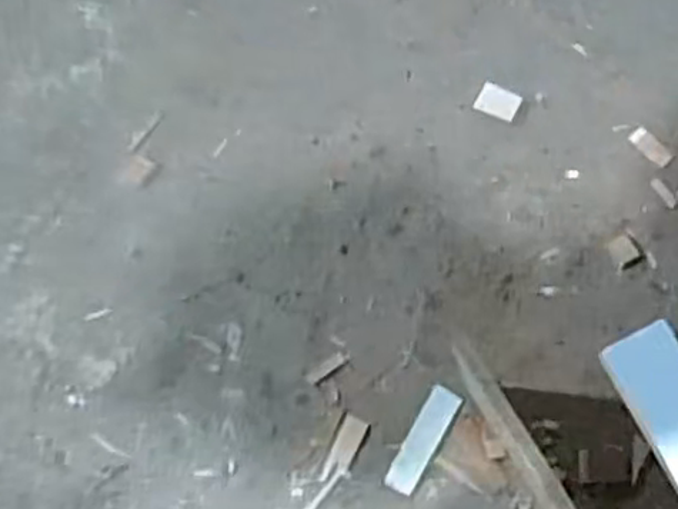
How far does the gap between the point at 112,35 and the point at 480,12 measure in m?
0.619

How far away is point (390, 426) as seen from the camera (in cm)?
129.0

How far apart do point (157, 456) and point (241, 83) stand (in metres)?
0.590

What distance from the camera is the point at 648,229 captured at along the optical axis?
129.6 centimetres

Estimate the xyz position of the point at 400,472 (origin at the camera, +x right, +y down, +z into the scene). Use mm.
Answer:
(95, 306, 1271)

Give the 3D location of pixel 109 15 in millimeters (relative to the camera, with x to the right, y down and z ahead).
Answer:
(-372, -409, 1580)

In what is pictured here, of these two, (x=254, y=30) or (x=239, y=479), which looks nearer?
(x=239, y=479)

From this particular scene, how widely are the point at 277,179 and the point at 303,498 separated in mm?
479

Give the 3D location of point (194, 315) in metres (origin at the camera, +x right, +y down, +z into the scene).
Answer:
(-0.200, 0.087, 1.396)

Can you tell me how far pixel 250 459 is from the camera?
4.295ft

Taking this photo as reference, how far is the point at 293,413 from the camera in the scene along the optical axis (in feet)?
4.327

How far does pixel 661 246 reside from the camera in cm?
128.3

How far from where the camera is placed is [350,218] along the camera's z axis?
4.536 ft

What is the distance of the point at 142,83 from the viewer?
1526 millimetres

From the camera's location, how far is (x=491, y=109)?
1.395m

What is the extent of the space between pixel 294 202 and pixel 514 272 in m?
0.359

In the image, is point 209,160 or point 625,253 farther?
point 209,160

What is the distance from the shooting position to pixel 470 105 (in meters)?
1.407

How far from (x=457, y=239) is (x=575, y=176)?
0.708 ft

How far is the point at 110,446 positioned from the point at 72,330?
18.4 centimetres
